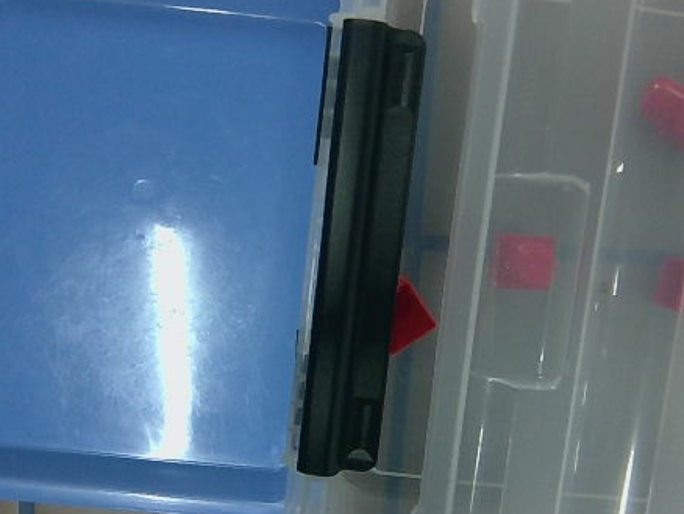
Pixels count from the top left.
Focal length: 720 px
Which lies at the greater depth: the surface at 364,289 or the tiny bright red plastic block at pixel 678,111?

It's the tiny bright red plastic block at pixel 678,111.

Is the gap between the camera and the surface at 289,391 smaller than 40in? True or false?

True

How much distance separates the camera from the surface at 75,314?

The depth is 454mm.

